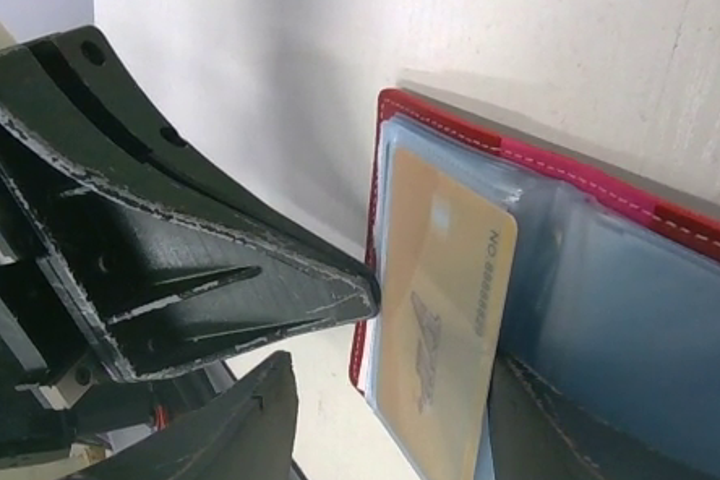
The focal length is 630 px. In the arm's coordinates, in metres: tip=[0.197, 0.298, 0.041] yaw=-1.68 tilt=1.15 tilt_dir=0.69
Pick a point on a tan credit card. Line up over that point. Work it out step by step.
Tan credit card: at (451, 239)
Spot straight below the gripper: (443, 353)
Error right in the picture ≈ 0.004 m
Error up in the picture ≈ 0.029 m
Picture right, in the arm's axes = (cos(yaw), sin(yaw)) = (cos(-1.68), sin(-1.68)) = (-0.109, -0.994)
Picture up, in the arm's axes = (-sin(yaw), cos(yaw)) = (0.994, -0.109)
Move = error right * picture right + error up * picture up = 0.004 * (-0.109, -0.994) + 0.029 * (0.994, -0.109) = (0.028, -0.007) m
Goal = tip + move = (0.197, 0.298) + (0.028, -0.007) = (0.225, 0.291) m
Distance to move = sqrt(0.028^2 + (-0.007)^2) = 0.029 m
Lined up before moving (within 0.02 m)? 0.029 >= 0.02, so no
